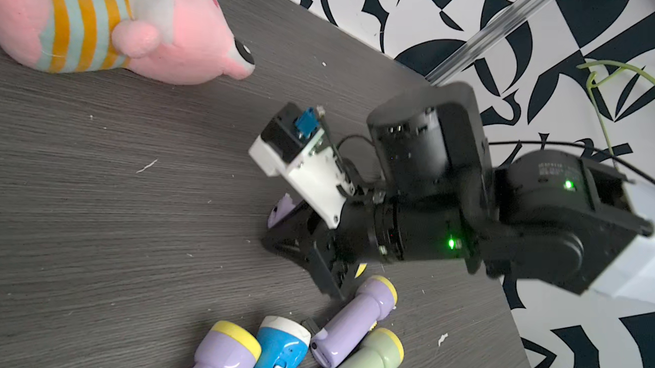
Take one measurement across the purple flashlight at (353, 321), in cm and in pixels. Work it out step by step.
True size ≈ 12.4 cm
Edge pixels: (316, 360), (391, 282)
Apparent size = √((391 − 316)² + (360 − 282)²) = 108 px
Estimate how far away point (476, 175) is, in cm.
21.7
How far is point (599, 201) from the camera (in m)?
0.205
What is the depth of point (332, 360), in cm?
34.2
